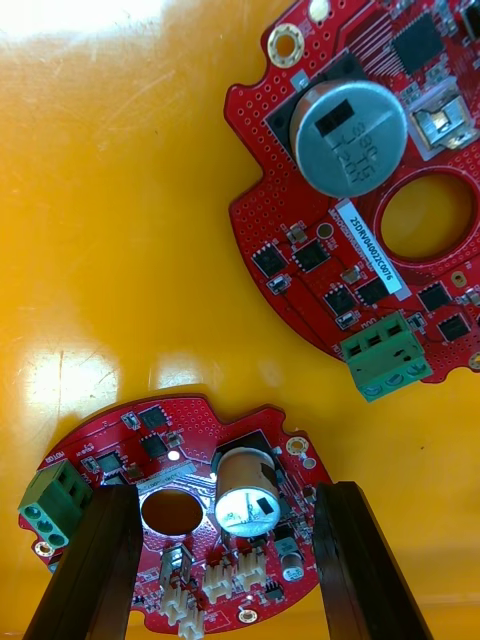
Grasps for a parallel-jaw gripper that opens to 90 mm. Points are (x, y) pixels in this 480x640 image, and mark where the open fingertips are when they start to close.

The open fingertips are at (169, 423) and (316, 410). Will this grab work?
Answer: No

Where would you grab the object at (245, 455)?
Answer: [[175, 474], [317, 471]]

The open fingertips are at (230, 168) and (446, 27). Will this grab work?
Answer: Yes

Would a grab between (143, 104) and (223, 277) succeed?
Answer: No

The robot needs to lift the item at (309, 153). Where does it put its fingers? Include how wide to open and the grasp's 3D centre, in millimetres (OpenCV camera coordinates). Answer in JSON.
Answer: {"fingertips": [[262, 210], [436, 22]], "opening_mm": 38, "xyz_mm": [18, -31, 67]}

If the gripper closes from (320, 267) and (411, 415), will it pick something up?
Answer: Yes

